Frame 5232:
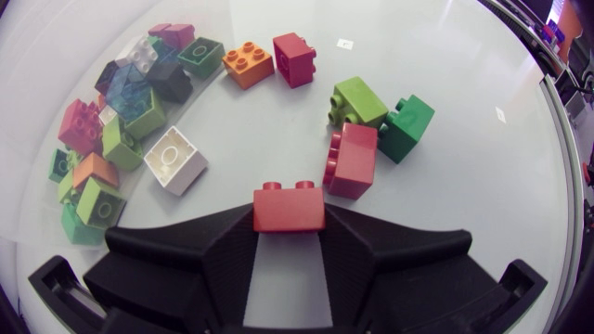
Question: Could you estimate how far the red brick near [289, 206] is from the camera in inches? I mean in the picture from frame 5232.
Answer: Approximately 3.5 inches

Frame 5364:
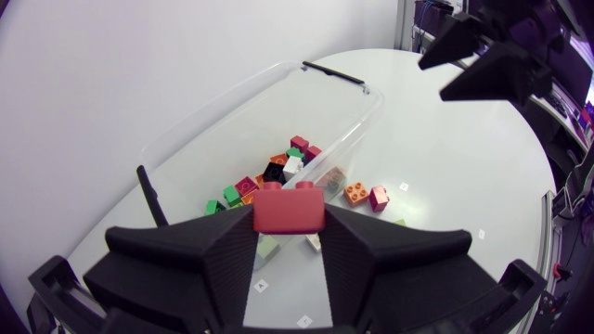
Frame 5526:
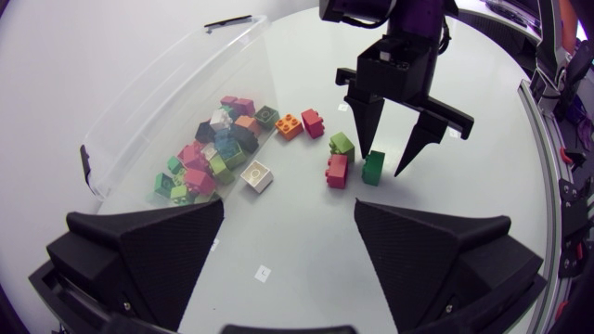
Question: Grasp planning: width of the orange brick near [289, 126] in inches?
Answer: Approximately 1.5 inches

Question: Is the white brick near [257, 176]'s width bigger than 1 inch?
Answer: Yes

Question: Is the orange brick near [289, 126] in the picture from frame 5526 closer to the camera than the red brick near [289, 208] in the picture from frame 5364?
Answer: No

